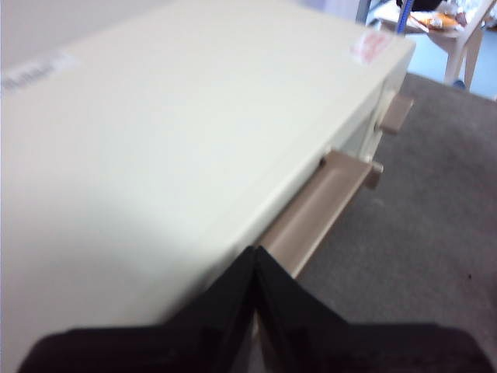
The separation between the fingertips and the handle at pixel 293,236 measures 5 cm.
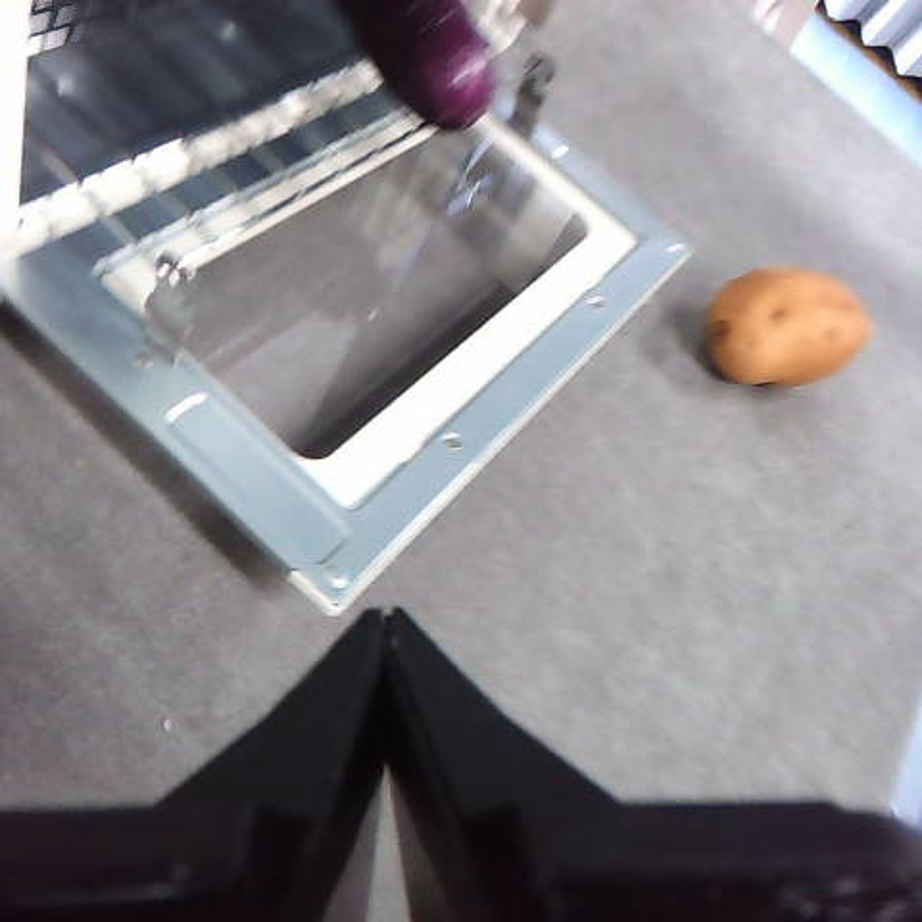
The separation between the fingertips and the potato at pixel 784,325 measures 39 cm.
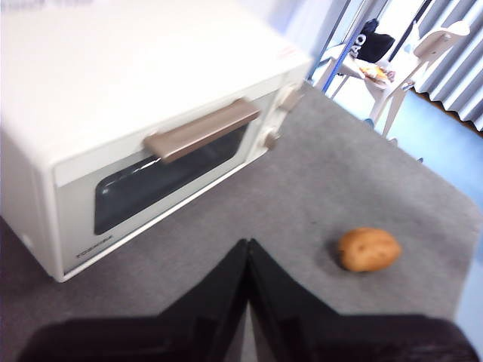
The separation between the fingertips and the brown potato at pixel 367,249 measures 40 cm.
